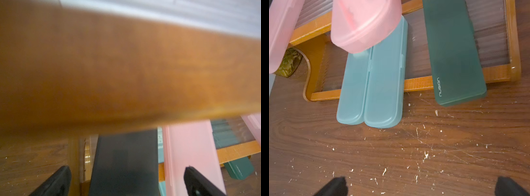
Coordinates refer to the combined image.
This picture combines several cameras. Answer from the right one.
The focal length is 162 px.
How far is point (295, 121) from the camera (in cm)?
50.4
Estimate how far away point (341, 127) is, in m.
0.383
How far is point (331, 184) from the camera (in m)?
0.087
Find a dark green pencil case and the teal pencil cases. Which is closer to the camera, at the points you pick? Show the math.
Dark green pencil case: pixel (454, 49), depth ≈ 23.7 cm
Teal pencil cases: pixel (386, 69), depth ≈ 30.3 cm
Comparison: 23.7 < 30.3
Closer to the camera: dark green pencil case
